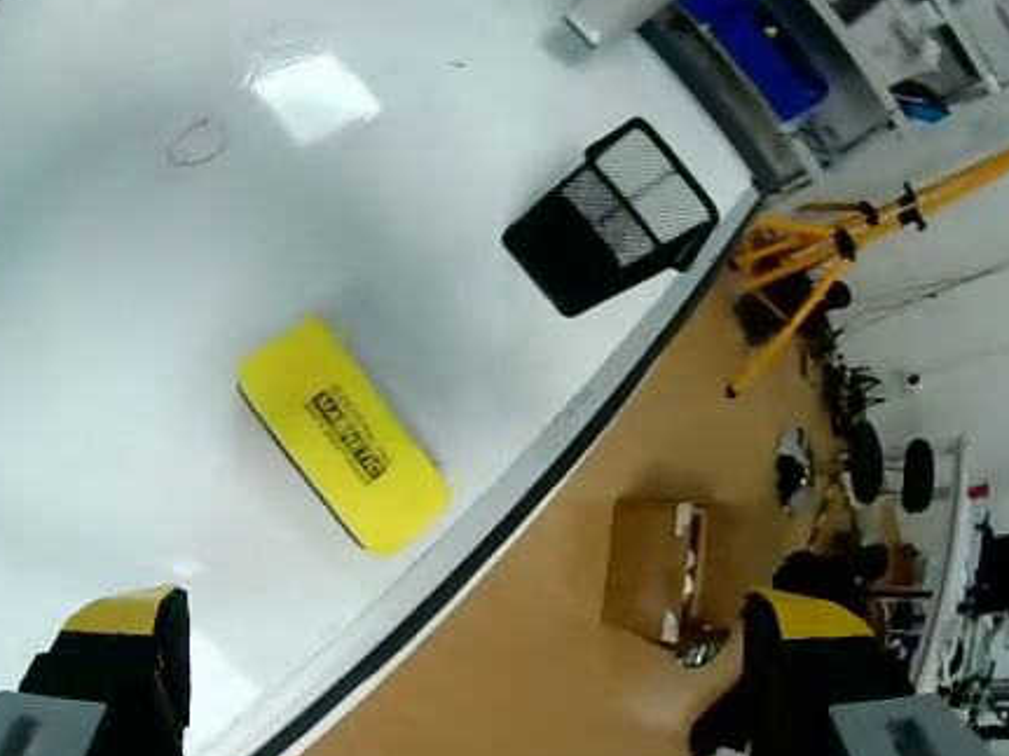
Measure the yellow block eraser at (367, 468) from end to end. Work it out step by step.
Real size ≈ 10.9 cm
Edges: (272, 343), (419, 537)
Size in pixels = √((419 - 272)² + (537 - 343)²) = 243 px
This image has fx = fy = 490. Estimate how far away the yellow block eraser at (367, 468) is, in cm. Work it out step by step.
Depth = focal length × real size / size in pixels = 490 × 10.9 / 243 = 22.0 cm
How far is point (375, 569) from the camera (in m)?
0.231
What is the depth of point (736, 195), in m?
0.463
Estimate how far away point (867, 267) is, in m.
1.715
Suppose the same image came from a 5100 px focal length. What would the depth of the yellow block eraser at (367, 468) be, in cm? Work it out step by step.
Depth = focal length × real size / size in pixels = 5100 × 10.9 / 243 = 228.8 cm
